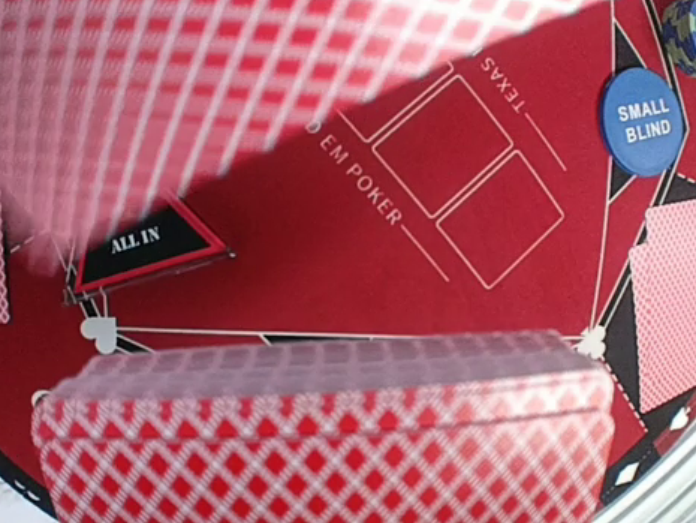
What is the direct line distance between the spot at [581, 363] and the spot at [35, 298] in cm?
19.2 centimetres
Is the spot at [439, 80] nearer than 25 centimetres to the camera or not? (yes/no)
yes
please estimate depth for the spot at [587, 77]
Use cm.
18.9 centimetres
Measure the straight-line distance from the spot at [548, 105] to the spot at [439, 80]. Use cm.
4.8 centimetres
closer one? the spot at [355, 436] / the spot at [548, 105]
the spot at [355, 436]
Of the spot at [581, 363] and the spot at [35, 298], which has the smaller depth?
the spot at [581, 363]
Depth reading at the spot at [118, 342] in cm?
18.0 centimetres
